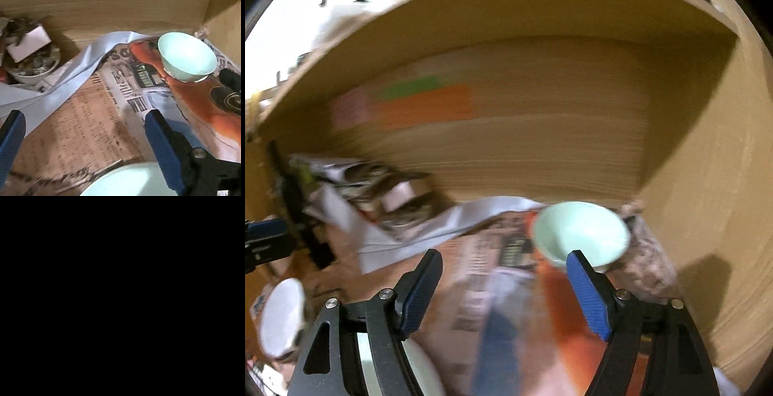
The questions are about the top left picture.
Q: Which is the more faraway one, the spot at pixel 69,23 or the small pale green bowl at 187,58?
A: the small pale green bowl at 187,58
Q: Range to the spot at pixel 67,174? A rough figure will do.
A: 26 centimetres
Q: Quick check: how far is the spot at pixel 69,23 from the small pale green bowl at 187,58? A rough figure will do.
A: 29 centimetres
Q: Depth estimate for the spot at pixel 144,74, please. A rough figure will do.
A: 42 centimetres
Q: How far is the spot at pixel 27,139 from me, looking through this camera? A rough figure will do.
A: 28 centimetres
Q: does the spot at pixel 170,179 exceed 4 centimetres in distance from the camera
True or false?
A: true
